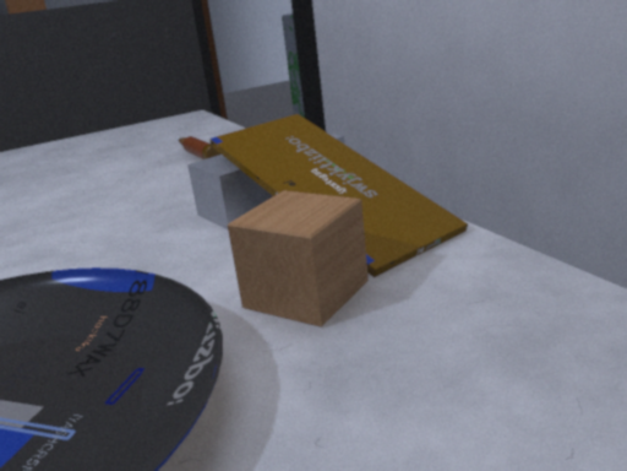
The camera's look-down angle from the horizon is 24°.
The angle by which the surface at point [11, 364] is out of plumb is 90°.
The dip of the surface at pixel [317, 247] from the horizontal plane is 89°.
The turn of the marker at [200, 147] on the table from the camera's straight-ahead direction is 30°.
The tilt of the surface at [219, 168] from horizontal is 1°.
